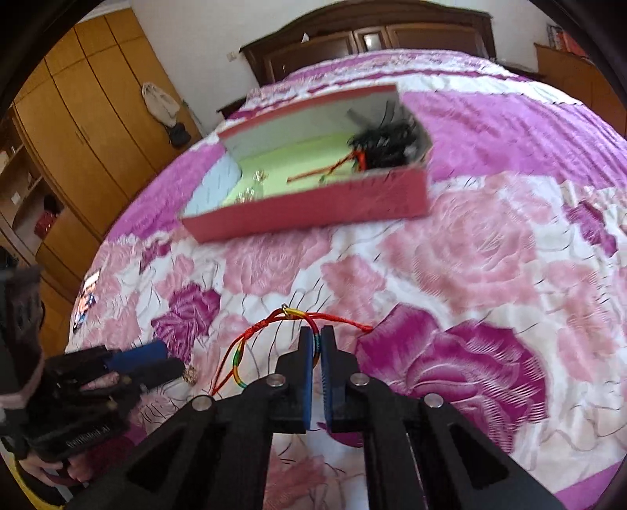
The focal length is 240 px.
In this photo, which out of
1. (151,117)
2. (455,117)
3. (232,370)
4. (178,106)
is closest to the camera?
(232,370)

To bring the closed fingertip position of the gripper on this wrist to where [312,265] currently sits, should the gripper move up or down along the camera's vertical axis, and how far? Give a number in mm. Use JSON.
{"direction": "up", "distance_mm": 43}

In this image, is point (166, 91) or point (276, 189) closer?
point (276, 189)

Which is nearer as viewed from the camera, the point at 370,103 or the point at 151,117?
the point at 370,103

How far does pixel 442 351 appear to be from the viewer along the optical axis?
0.376 feet

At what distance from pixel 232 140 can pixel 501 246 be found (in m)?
0.365

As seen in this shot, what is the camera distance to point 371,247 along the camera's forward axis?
0.182 m

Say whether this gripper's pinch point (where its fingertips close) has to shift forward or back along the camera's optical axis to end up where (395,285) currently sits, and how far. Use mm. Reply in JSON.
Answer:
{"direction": "forward", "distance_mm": 25}

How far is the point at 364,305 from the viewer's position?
0.153 m

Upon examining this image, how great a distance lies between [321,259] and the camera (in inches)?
7.66

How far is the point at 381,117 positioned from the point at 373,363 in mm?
280

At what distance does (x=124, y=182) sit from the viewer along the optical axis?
4.524ft

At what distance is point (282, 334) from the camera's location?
6.47 inches

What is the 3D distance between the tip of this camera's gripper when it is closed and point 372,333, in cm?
3.5

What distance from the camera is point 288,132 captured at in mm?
297

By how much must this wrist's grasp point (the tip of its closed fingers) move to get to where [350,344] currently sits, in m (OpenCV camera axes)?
(0.020, 0.006, 0.009)

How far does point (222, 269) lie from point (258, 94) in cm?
142.4

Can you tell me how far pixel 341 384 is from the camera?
0.244 feet

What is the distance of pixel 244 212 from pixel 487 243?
8.29 inches

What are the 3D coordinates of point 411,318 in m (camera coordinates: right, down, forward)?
(0.058, 0.028, 0.135)

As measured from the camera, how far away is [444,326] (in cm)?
12.4

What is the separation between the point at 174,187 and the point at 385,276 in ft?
1.651

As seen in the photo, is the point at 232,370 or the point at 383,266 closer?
the point at 232,370

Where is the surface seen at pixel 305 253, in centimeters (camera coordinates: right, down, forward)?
(-0.8, -1.6, 20.5)

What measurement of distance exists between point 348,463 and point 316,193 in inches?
7.28

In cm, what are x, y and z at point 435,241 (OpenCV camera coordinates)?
(9.0, -2.3, 16.3)

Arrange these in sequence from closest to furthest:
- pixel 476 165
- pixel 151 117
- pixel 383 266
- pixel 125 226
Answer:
1. pixel 383 266
2. pixel 476 165
3. pixel 125 226
4. pixel 151 117
